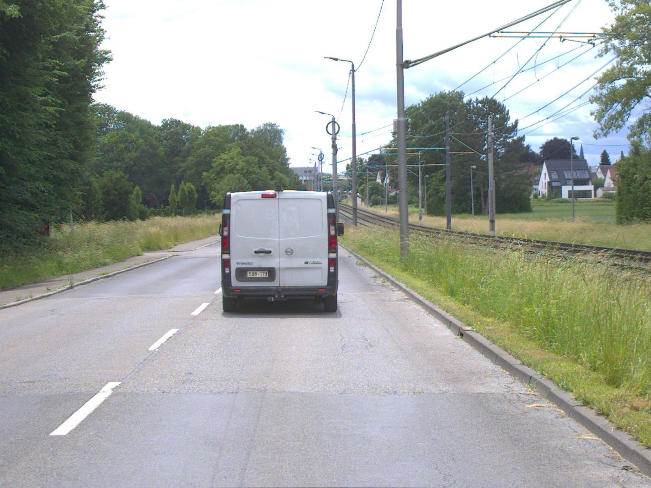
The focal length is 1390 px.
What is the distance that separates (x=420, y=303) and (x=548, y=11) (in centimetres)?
1441

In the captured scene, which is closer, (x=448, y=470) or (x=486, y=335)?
(x=448, y=470)

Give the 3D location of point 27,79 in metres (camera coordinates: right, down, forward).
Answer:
(-9.16, -5.01, 42.85)

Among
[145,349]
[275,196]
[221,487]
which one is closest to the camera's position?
[221,487]

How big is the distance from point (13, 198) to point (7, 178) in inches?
85.5

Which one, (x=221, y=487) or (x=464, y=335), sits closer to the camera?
(x=221, y=487)

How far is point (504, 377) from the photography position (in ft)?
43.3

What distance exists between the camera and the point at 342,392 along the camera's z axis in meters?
12.1

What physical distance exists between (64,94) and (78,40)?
426 cm

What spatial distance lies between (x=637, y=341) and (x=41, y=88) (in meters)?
32.2

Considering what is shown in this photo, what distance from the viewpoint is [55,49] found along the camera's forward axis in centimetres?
4122

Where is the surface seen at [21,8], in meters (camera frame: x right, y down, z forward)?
(-7.47, -5.75, 34.27)

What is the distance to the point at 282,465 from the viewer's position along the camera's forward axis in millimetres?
8418

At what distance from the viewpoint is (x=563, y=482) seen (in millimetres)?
8056

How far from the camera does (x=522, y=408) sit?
36.3 feet

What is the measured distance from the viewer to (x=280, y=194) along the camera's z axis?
21.1 meters

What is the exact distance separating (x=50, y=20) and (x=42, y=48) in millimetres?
1216

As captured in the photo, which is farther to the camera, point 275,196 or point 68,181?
point 68,181

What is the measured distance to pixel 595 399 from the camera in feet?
34.7

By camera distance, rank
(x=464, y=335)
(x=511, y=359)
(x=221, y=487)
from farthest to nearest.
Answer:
(x=464, y=335)
(x=511, y=359)
(x=221, y=487)

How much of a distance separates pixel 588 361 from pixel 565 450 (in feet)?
13.8

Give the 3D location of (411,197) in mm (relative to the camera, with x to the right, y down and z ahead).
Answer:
(2193, -1196, 35789)

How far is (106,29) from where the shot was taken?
5172 centimetres
